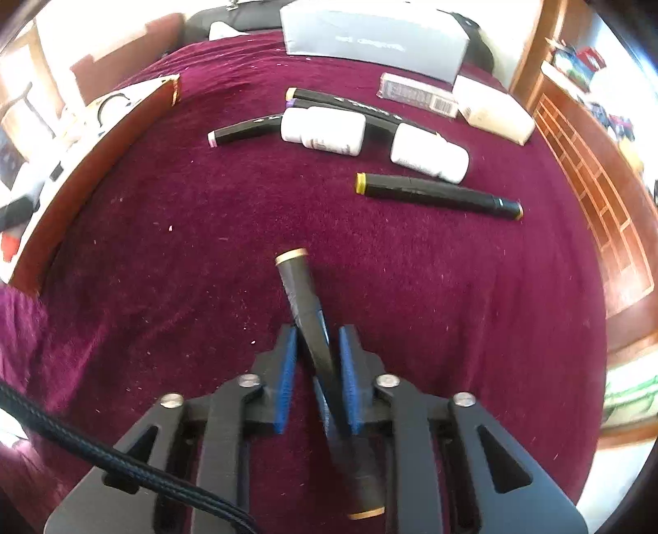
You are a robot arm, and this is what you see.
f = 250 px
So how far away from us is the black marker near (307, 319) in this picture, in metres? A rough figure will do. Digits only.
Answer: 0.11
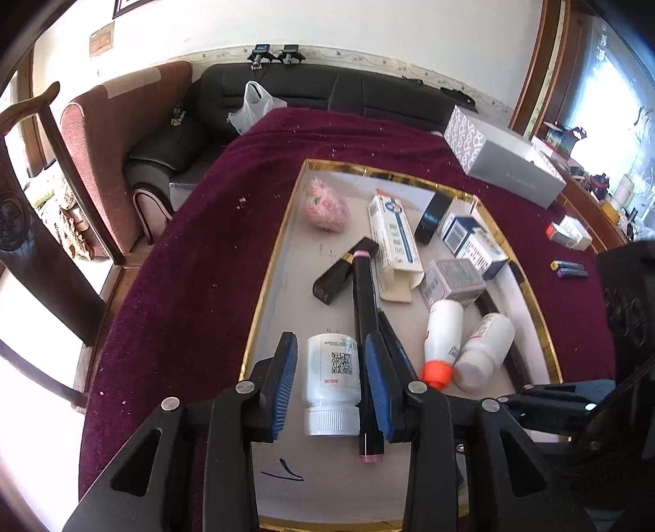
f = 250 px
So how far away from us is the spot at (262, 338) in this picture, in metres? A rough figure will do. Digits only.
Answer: 0.15
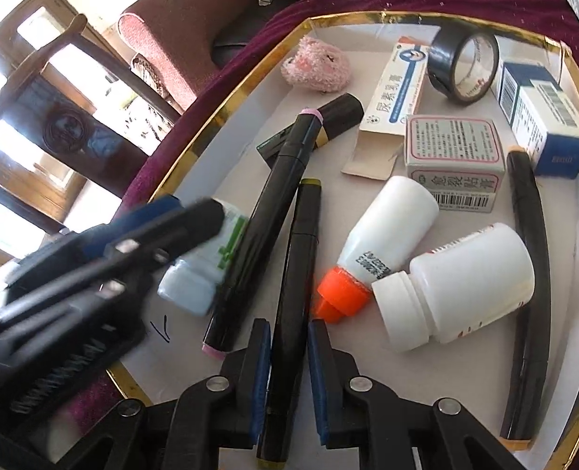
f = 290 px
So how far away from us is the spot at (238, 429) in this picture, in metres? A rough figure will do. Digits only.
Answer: 0.06
